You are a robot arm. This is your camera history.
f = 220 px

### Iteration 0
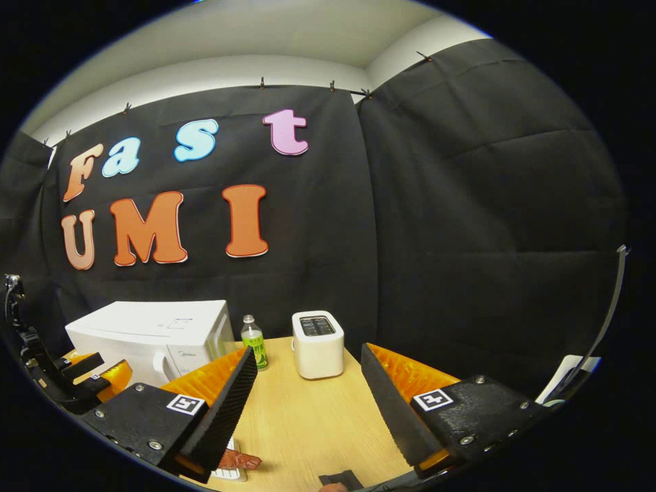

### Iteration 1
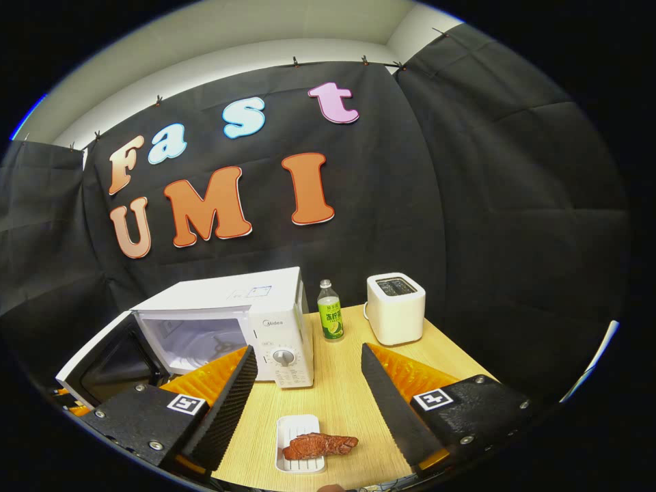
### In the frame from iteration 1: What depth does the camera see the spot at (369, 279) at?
Close to 70.6 centimeters.

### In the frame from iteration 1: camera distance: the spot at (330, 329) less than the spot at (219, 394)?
no


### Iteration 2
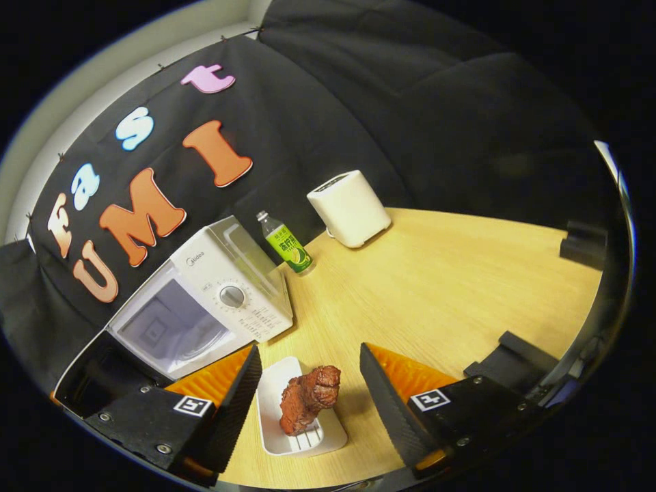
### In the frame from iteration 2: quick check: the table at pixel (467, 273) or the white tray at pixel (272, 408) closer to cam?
The white tray is closest.

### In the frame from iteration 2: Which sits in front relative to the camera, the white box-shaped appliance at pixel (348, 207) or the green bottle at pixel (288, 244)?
The nearer one is the white box-shaped appliance.

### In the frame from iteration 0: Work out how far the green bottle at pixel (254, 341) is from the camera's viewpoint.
It's roughly 56.0 centimeters from the lens.

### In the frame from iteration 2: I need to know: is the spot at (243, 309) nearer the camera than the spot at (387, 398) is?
no

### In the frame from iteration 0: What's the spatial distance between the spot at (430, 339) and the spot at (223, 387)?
roughly 90.2 centimeters

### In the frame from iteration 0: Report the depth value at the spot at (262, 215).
It's roughly 84.9 centimeters from the lens.

